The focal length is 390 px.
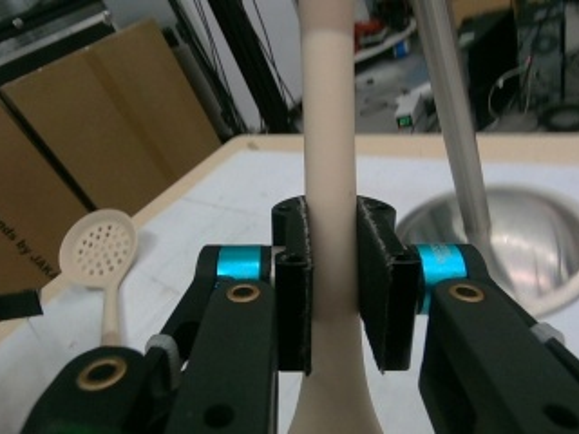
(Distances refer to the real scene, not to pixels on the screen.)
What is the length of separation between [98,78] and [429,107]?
1.530 meters

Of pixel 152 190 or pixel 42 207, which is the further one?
pixel 152 190

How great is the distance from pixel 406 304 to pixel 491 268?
0.738ft

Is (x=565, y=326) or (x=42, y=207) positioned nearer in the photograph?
(x=565, y=326)

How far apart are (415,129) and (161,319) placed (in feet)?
5.391

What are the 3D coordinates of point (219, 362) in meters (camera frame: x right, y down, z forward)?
(-0.009, 0.019, 0.052)

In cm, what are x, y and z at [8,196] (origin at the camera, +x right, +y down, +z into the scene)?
(-118.8, -8.8, 164.9)

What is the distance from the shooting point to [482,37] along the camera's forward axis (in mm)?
1417

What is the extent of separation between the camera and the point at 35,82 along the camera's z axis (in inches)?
64.05

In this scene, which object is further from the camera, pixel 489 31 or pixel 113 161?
pixel 113 161

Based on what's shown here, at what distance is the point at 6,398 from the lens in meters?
0.380

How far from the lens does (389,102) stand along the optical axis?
2165 mm

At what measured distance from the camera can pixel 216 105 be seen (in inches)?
82.66

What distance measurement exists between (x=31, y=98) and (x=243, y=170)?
1.515 metres

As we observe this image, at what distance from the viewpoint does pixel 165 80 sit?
6.422 ft

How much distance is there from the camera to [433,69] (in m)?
0.217

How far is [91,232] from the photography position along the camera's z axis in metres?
0.507

